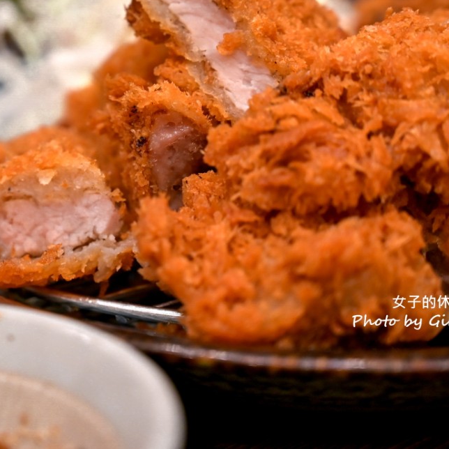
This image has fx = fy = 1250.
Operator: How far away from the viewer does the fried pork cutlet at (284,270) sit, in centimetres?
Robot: Approximately 27.3 centimetres.
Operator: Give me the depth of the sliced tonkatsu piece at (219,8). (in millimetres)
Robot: Approximately 306 millimetres.
